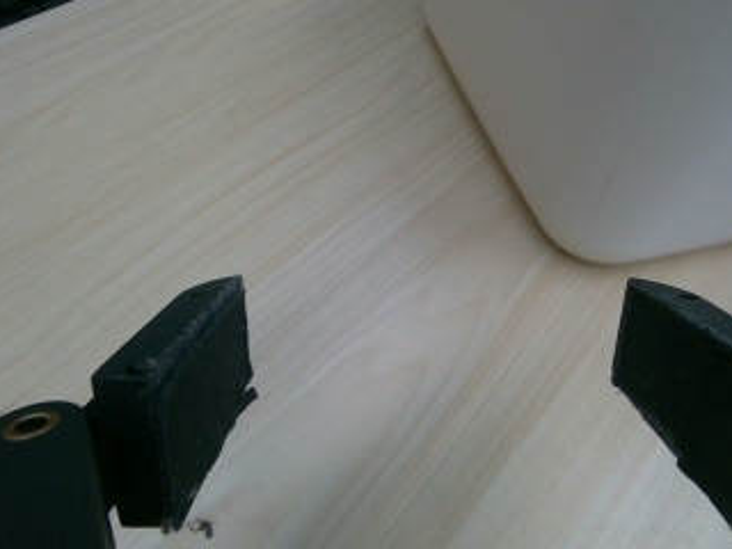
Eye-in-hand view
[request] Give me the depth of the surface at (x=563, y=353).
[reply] I'd estimate 20.7 centimetres.
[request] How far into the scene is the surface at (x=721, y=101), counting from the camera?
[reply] The surface at (x=721, y=101) sits about 14.4 centimetres away.
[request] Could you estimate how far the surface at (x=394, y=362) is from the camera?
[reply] Roughly 20.5 centimetres.
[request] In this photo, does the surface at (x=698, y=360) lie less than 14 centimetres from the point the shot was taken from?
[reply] Yep
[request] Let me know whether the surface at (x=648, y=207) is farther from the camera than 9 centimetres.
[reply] Yep
